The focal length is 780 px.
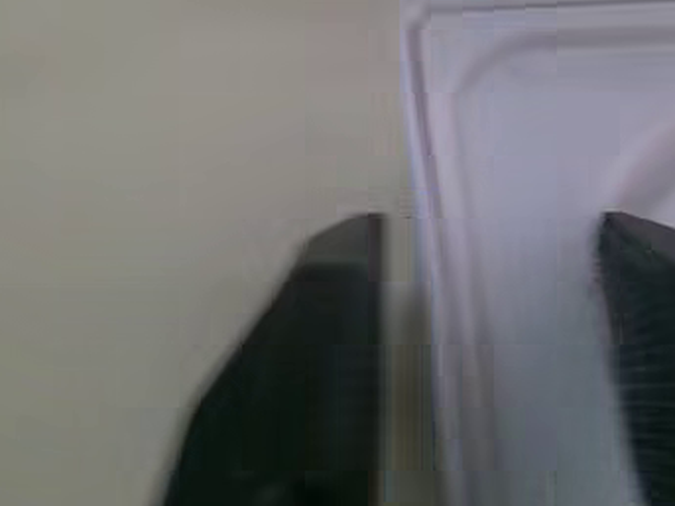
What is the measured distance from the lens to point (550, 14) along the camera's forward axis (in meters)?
0.115

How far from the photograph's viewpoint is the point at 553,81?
0.363 feet

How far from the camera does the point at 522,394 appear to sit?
8.9cm

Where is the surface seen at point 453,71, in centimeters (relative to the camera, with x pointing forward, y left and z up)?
(11.3, -1.7, 2.7)

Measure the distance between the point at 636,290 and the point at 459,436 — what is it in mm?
26

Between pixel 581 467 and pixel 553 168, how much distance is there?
0.132 ft

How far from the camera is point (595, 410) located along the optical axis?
8.9cm

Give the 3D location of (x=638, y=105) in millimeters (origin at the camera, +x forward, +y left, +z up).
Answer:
(109, -44, 21)

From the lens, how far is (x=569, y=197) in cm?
10.2

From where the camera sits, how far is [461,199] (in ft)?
0.338

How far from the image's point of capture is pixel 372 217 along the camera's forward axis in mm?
87

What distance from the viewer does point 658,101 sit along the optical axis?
0.357 ft

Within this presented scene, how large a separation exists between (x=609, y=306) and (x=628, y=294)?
0.44 inches

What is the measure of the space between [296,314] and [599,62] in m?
0.066

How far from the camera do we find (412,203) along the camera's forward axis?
103 mm

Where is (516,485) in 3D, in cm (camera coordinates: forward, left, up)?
(8.5, -1.9, -2.5)

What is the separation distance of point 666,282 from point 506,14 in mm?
59
